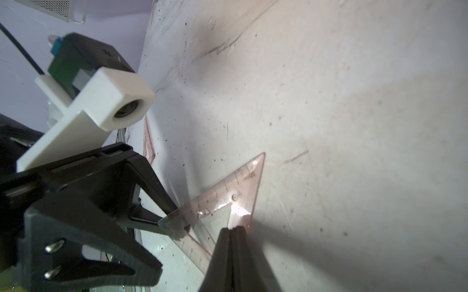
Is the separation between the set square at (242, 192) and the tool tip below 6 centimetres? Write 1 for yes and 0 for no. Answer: 1
